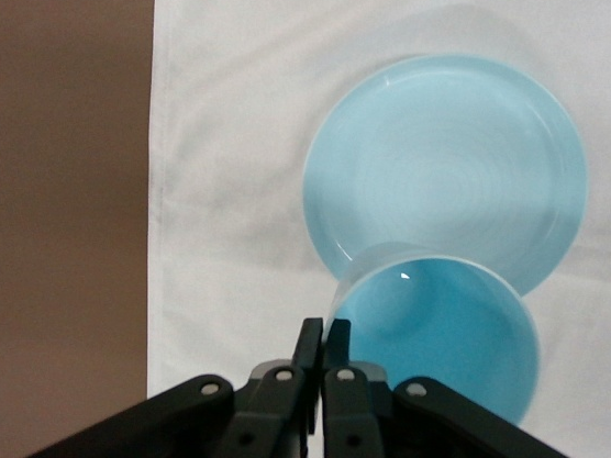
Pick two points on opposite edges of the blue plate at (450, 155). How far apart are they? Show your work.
Real size ≈ 18.8 cm
Opposite edges: (308, 159), (586, 182)
Size in the image = √((586 - 308)² + (182 - 159)²) = 279 px
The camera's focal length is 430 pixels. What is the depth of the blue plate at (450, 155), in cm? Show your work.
Distance from the camera = focal length · real size / size in the image = 430 · 18.8 / 279 = 29.0 cm
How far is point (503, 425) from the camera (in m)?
0.096
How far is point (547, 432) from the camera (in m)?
0.356
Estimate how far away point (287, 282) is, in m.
0.327
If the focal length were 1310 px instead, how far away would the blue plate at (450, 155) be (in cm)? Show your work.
Distance from the camera = focal length · real size / size in the image = 1310 · 18.8 / 279 = 88.3 cm
